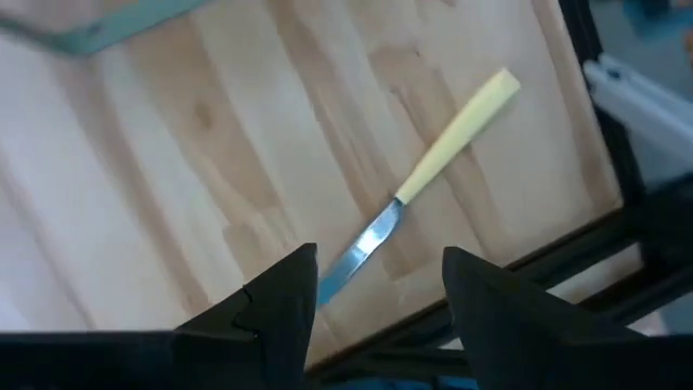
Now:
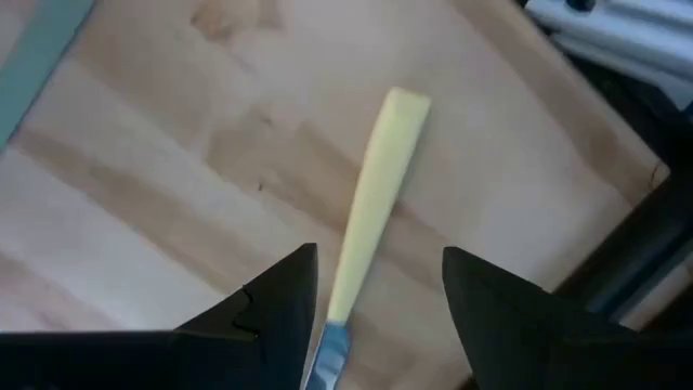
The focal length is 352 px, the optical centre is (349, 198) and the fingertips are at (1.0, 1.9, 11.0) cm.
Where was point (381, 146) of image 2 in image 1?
[479, 103]
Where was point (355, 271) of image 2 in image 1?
[426, 173]
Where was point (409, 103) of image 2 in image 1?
[509, 81]
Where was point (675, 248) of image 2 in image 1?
[601, 250]
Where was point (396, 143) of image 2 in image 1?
[490, 102]
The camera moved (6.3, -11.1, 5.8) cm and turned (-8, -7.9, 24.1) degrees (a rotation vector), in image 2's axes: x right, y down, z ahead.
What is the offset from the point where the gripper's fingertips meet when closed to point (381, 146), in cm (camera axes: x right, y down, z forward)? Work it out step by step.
Same point in image 1: (479, 103)
Lens distortion: small
With the camera's turn undone = (479, 103) rotated by (8, 7.9, -24.1) degrees = (478, -20)
Parallax in y = -20 - 146 = -166 px
Pixels from centre = -20 - 198 = -218 px
Depth = (focal length * move down - pixels from centre * move ahead) / parallax = (352 * (-11.1) - (-218) * 5.8) / (-166) = (-3907.2 - (-1264.4)) / (-166) = -2642.8 / (-166) = 15.9 cm
Right of the camera = (x - centre x) * depth / focal length = (381 - 349) * 15.9 / 352 = 1.4 cm
Down from the camera = (y - centre y) * depth / focal length = (146 - 198) * 15.9 / 352 = -2.3 cm
Offset = (right, down, depth) - fingertips = (1.4, -2.3, 15.9) - (1.0, 1.9, 11.0) = (0.4, -4.2, 4.9) cm
Between the fingers? no
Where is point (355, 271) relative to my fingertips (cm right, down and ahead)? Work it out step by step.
Same point in image 1: (426, 173)
Lens distortion: small
With the camera's turn undone = (426, 173) rotated by (8, 7.9, -24.1) degrees = (451, 80)
Parallax in y = 80 - 271 = -191 px
Pixels from centre = 80 - 198 = -118 px
Depth = (focal length * move down - pixels from centre * move ahead) / parallax = (352 * (-11.1) - (-118) * 5.8) / (-191) = (-3907.2 - (-684.4)) / (-191) = -3222.8 / (-191) = 16.9 cm
Right of the camera = (x - centre x) * depth / focal length = (355 - 349) * 16.9 / 352 = 0.3 cm
Down from the camera = (y - centre y) * depth / focal length = (271 - 198) * 16.9 / 352 = 3.5 cm
Offset = (right, down, depth) - fingertips = (0.3, 3.5, 16.9) - (1.0, 1.9, 11.0) = (-0.7, 1.6, 5.9) cm
Between the fingers? no
